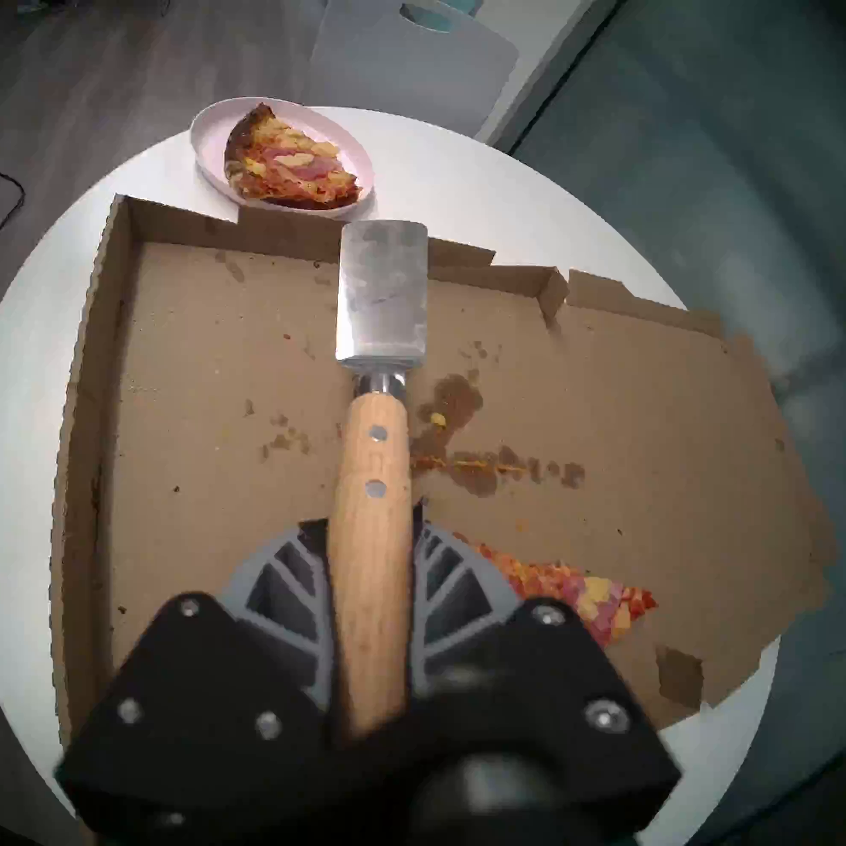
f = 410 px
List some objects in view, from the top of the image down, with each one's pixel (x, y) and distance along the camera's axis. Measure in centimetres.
- white chair: [367, 54], 80.9 cm
- pink plate: [210, 130], 39.1 cm
- pizza slice: [267, 159], 37.2 cm
- cardboard pizza box: [582, 421], 39.5 cm
- pizza slice: [608, 608], 29.9 cm

